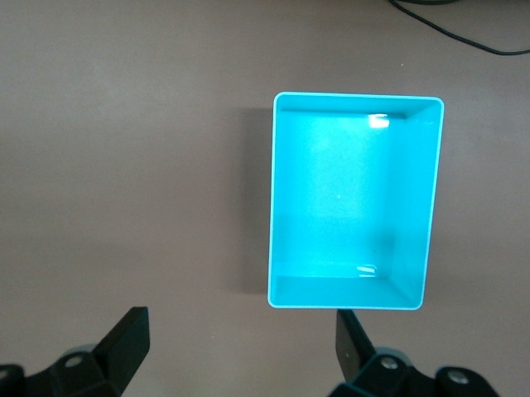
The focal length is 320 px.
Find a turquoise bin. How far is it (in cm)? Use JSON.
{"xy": [356, 156], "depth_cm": 54.4}
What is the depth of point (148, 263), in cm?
57.4
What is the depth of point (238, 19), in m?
0.504
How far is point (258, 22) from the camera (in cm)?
50.5
